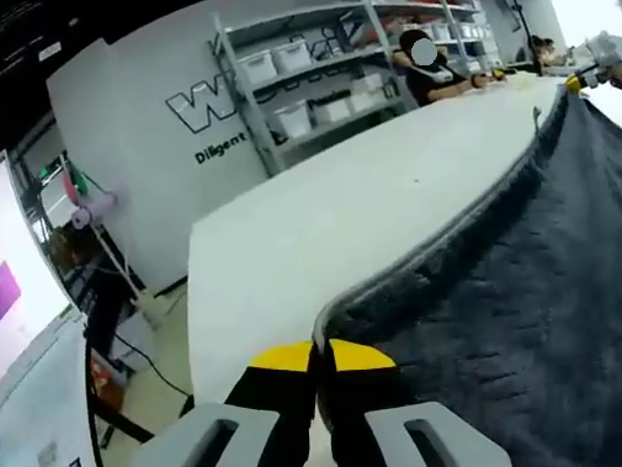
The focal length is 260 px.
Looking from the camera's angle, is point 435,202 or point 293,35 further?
point 293,35

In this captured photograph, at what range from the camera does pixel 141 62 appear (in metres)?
1.701

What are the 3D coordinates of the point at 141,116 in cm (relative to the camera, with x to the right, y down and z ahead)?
(-159.3, -107.0, 187.8)

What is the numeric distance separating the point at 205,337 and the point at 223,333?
0.114ft

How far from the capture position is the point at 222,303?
38.9 cm

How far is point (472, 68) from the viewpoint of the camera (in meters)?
1.015

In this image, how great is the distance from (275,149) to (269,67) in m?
0.694

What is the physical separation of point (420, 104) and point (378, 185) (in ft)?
4.285

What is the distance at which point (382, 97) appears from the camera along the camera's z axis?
7.494 ft

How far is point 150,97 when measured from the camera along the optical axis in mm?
1876

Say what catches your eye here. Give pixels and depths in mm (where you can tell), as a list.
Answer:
- grey towel [561,288]
- grey wall [154,91]: 1878 mm
- white table [339,215]: 482 mm

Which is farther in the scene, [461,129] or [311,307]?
[461,129]

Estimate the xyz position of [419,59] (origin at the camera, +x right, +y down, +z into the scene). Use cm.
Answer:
(71.6, -115.2, 134.9)

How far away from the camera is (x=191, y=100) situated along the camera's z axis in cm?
208.5

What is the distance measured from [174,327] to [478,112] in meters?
2.318

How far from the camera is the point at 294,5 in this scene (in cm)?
212.5

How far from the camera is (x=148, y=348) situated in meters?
1.454

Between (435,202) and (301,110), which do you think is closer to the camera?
(435,202)
